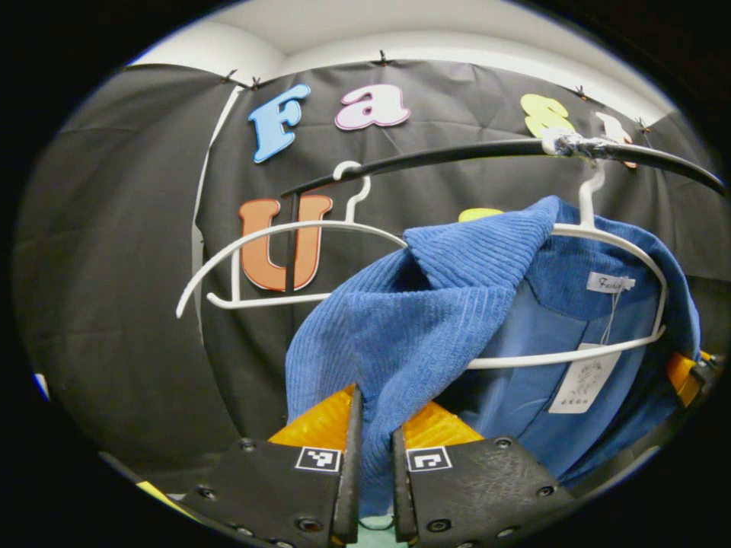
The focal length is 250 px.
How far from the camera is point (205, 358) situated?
25.30 inches

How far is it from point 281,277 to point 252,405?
1.934 feet

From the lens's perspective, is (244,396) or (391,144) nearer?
(391,144)

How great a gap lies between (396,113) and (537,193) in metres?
0.435

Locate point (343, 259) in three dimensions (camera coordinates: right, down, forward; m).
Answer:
(-0.052, -0.039, 0.563)

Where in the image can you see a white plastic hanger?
(607, 235)

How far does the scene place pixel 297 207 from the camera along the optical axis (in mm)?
374

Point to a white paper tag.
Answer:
(581,380)

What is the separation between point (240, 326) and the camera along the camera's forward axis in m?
0.666

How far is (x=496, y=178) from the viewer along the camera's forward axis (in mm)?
476

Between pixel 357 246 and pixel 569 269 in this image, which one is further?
pixel 357 246

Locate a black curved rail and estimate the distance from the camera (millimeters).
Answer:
(439, 156), 185 millimeters

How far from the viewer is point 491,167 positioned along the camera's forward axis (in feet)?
1.562

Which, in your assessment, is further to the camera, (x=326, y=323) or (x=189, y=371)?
(x=189, y=371)

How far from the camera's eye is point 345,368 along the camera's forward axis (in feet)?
0.408

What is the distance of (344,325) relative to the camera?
12.5 cm

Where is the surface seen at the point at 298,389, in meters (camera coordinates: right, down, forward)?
(-0.040, 0.077, 0.125)

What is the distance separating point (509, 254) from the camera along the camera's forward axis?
97 millimetres

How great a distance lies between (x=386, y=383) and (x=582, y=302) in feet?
0.488

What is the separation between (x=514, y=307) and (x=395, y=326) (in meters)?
0.082

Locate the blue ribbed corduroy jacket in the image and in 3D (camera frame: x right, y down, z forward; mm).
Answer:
(423,319), at (25, 22, 101)
